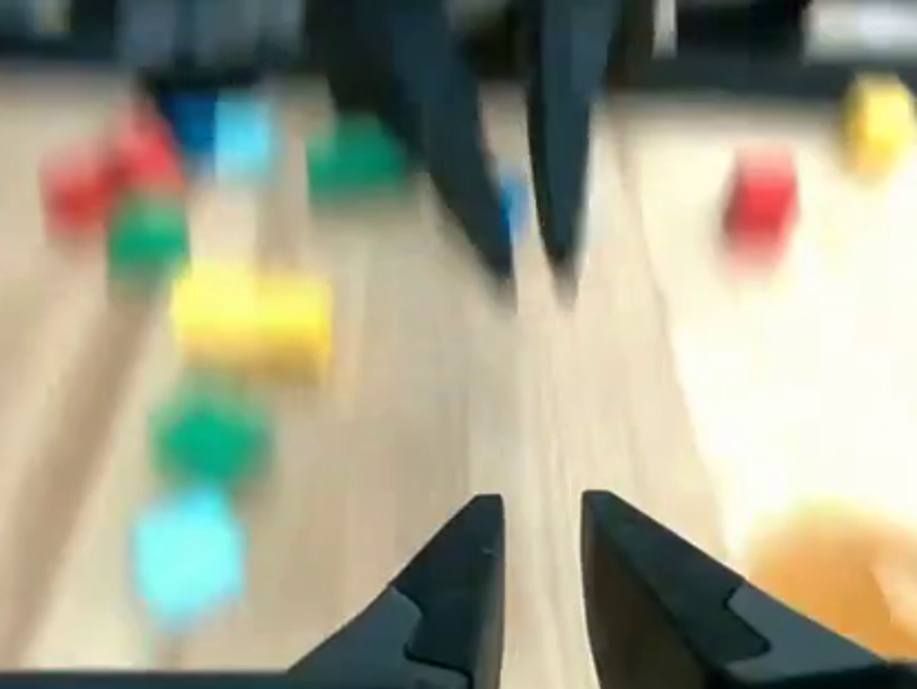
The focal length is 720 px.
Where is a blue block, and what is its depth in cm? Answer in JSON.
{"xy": [187, 539], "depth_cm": 23.3}
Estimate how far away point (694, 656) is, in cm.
6.2
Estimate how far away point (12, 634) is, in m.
0.226
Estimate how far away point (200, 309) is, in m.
0.295
